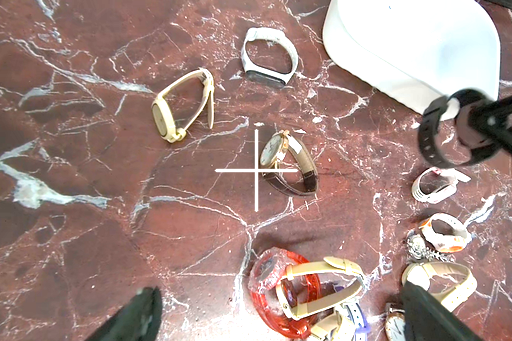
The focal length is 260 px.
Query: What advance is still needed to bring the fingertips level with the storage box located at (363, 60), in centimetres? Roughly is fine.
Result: ~25 cm
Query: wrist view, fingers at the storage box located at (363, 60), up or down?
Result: up
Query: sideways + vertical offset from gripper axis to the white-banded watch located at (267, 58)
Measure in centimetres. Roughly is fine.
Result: left by 2 cm, up by 4 cm
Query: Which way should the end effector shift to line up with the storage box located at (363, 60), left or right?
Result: right
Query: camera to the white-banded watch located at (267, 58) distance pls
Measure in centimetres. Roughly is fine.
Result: ~31 cm
